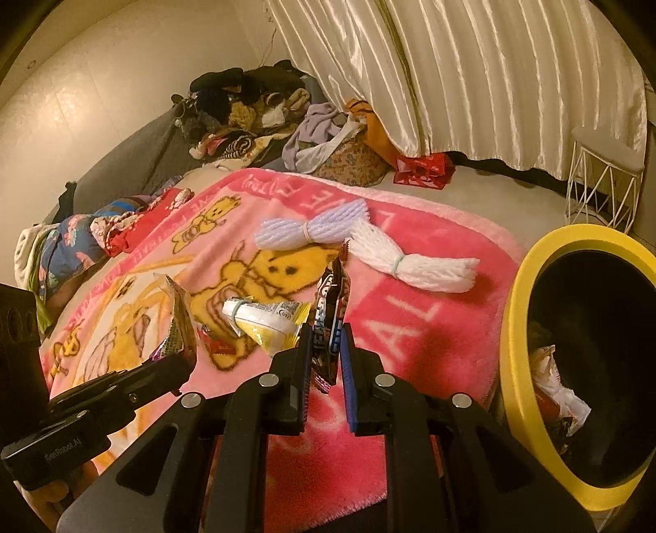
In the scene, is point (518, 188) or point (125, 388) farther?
point (518, 188)

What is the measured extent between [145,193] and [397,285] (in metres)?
2.160

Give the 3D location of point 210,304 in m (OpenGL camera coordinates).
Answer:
(-0.152, -0.046, -0.304)

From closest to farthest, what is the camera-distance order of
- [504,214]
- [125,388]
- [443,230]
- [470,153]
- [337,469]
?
1. [125,388]
2. [337,469]
3. [443,230]
4. [504,214]
5. [470,153]

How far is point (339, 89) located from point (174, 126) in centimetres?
132.1

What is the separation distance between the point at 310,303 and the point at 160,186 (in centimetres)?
207.2

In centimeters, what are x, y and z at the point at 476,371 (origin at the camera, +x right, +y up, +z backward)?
(11.7, -7.9, -16.0)

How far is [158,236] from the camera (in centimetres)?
65.2

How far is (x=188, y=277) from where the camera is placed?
13.59 inches

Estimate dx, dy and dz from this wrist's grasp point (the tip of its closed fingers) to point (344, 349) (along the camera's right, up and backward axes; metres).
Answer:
(0.007, 0.003, 0.027)

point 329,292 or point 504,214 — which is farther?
point 504,214

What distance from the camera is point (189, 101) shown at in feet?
4.081

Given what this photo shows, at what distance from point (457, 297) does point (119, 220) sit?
4.946ft

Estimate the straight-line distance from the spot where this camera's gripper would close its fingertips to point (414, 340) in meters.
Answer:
0.095

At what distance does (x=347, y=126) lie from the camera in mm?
1235

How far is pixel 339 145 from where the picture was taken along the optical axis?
48.98 inches

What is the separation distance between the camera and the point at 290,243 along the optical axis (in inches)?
12.45

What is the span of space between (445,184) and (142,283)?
4.592 feet

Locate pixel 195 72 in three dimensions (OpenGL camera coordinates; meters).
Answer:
(-1.184, 1.785, -1.512)

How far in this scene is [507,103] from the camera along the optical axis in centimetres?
72.1

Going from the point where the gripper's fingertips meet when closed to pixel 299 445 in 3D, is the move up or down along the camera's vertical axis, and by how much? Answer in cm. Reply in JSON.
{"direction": "down", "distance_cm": 9.2}

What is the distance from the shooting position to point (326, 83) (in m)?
1.417

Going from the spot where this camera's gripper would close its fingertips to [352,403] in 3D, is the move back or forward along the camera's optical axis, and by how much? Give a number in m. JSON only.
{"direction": "back", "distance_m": 0.058}

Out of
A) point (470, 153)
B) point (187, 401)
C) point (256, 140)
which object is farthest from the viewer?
point (256, 140)

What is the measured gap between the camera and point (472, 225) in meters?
0.257

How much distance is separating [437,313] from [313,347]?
0.433 feet

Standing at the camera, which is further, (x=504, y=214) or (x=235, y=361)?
(x=504, y=214)
